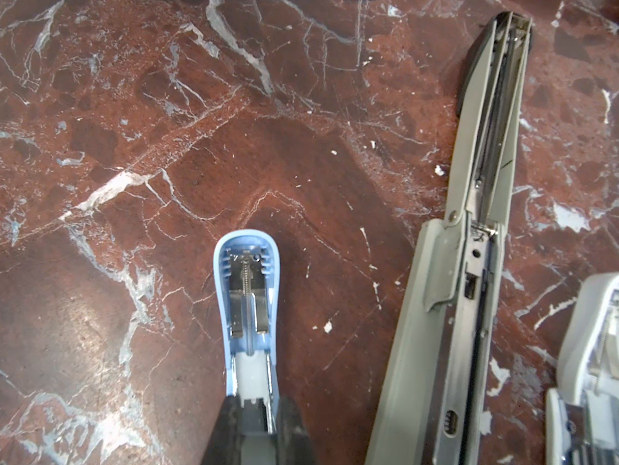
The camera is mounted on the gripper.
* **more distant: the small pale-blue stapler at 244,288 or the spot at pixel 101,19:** the spot at pixel 101,19
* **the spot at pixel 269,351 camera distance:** 0.140 m
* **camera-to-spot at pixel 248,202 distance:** 0.179 m
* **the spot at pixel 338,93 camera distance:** 0.214 m
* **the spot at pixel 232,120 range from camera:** 0.194 m
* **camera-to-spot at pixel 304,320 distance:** 0.166 m
